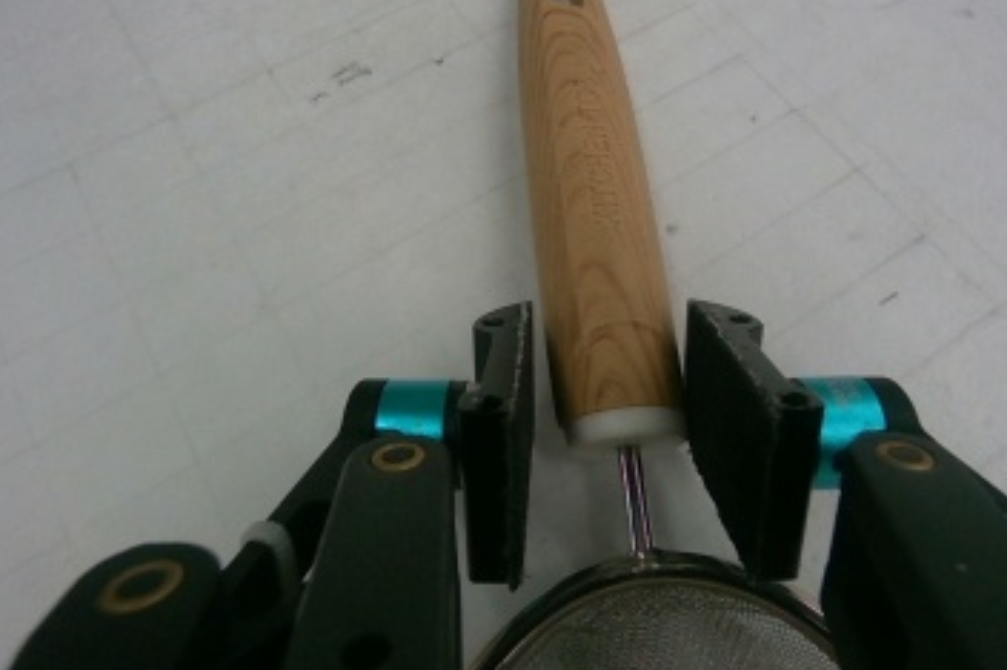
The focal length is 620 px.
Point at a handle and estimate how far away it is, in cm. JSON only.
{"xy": [610, 339], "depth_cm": 8.6}
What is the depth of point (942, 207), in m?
0.130
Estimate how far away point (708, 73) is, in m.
0.144
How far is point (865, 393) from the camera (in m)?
0.073
